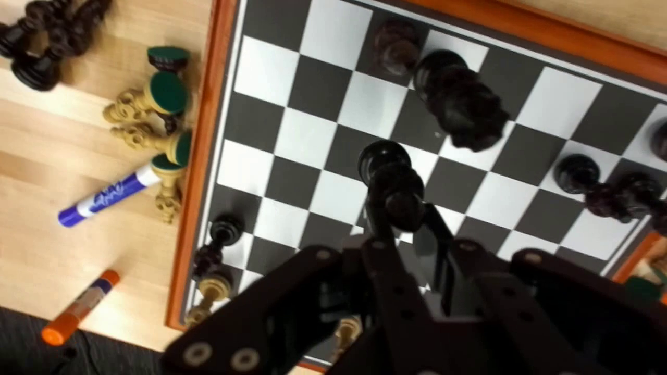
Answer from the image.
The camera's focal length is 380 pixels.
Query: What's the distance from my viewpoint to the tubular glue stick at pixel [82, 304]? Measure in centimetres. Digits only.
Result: 35.0
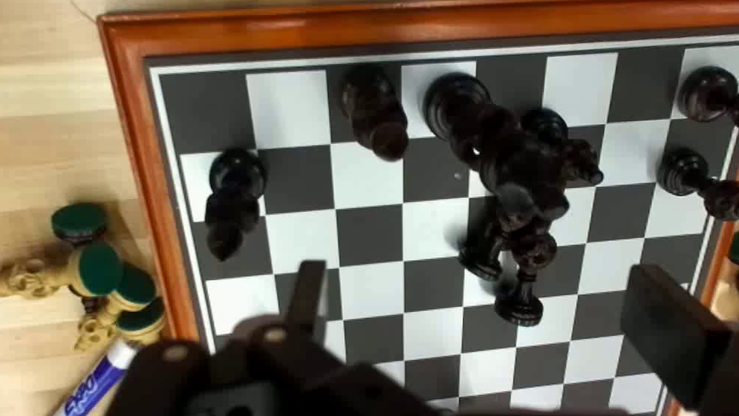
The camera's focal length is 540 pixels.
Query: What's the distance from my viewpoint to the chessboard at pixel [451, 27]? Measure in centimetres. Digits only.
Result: 28.1
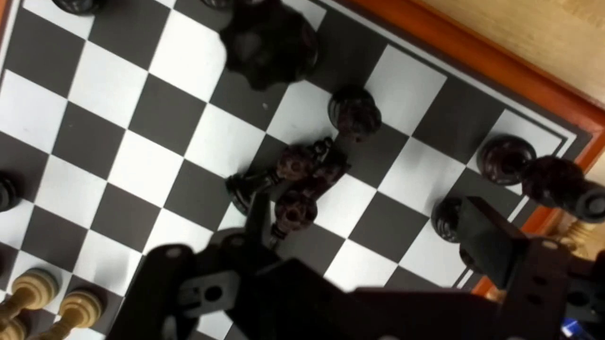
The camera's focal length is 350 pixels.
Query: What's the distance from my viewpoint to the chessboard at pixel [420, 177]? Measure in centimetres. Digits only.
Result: 21.9
